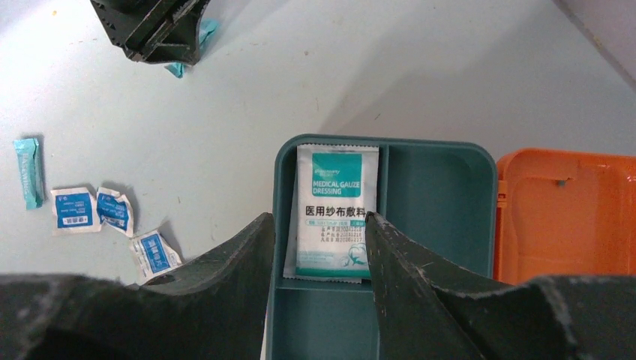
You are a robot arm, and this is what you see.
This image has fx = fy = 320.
Check whether the dark teal divided tray at (435, 181) sits less than 9 cm away from the jaw tips. Answer yes or no. -> No
Am I to the right of the white gauze dressing packet at (334, 211), meaning I should slide left? Answer yes or no. -> No
If the hand keeps moving straight where it points, how far until the fingertips are level with the white gauze dressing packet at (334, 211)? -> About 5.1 cm
